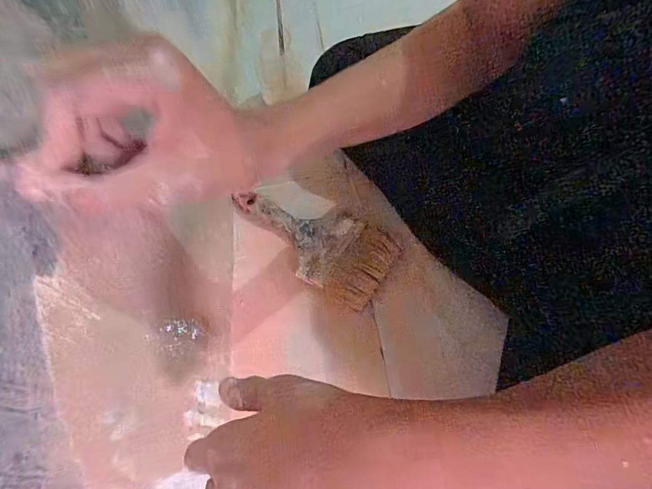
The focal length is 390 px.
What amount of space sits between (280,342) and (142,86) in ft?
1.081

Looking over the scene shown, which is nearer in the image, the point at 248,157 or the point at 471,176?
the point at 248,157

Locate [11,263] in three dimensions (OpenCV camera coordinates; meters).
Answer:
(-0.135, 0.008, 0.164)

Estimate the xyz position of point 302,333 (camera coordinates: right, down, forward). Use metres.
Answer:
(-0.027, 0.102, 0.444)

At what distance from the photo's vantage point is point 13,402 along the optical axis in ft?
0.516

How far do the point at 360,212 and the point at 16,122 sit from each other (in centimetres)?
34.5

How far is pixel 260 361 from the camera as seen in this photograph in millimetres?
426

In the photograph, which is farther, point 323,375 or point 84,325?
point 323,375

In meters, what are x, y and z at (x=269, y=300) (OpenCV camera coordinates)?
(-0.068, 0.066, 0.456)

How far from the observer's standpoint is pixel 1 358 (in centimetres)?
15.4

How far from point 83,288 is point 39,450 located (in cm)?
7.7

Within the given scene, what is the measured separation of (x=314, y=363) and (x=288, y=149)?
26.6 cm

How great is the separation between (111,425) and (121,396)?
18 millimetres

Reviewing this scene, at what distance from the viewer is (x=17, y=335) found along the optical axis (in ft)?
0.536

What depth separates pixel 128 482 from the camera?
0.223 m

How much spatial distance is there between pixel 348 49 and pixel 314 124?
0.834ft

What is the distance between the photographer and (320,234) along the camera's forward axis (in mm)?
461

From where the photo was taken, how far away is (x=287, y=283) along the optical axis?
0.464 metres

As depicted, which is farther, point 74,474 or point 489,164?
point 489,164

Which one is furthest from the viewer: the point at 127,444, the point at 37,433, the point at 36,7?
the point at 127,444

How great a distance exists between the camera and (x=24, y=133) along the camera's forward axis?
179 millimetres

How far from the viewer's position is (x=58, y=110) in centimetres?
15.3

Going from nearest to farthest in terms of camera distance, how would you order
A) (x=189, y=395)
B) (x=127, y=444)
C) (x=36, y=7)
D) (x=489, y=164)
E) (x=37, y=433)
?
(x=37, y=433) → (x=36, y=7) → (x=127, y=444) → (x=189, y=395) → (x=489, y=164)
